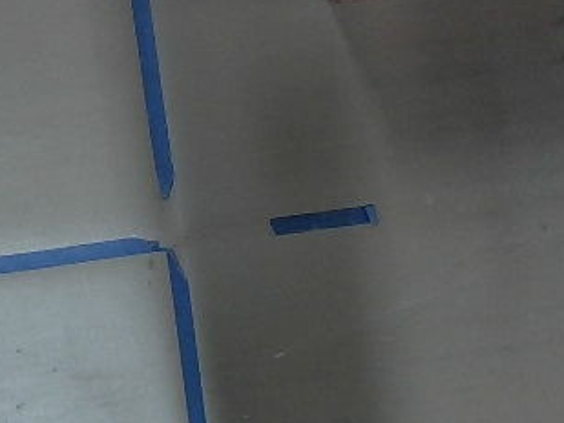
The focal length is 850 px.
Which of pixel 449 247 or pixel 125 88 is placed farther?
pixel 449 247

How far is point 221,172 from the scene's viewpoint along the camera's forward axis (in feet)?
1.563

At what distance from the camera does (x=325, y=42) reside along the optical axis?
1.573 feet

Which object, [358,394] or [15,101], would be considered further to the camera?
[358,394]

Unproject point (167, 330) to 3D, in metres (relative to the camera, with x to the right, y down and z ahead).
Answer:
(-0.066, 0.068, 0.479)

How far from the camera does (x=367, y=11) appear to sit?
1.579 ft

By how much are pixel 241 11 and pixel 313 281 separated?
157 millimetres

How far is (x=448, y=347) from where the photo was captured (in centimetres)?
50.0

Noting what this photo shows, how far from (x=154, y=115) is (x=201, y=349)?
136 mm

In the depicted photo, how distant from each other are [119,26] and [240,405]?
0.740 ft

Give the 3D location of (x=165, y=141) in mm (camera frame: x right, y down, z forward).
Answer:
(-65, -39, 471)

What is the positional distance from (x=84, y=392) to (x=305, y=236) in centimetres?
15.6

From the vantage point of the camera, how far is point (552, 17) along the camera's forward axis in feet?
1.625

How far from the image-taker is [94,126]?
18.32 inches

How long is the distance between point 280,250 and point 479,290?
0.118m

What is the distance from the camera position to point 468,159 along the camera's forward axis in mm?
494

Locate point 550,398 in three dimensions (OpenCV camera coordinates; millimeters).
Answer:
(156, 110, 511)

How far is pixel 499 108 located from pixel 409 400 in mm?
175

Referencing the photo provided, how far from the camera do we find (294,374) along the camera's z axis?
49.0 cm

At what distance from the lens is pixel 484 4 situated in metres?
0.489
